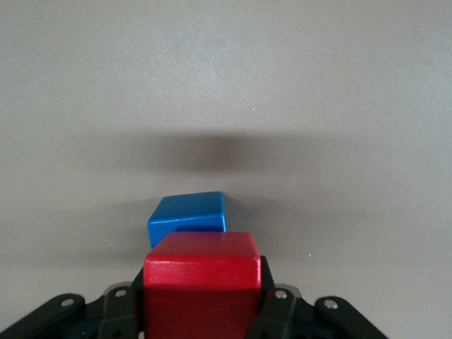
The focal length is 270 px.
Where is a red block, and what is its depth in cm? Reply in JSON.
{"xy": [203, 275], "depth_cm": 11.7}
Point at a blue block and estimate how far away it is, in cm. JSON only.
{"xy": [198, 212], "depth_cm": 17.8}
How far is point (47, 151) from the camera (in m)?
0.21
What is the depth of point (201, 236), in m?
0.15
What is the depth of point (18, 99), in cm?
19.7
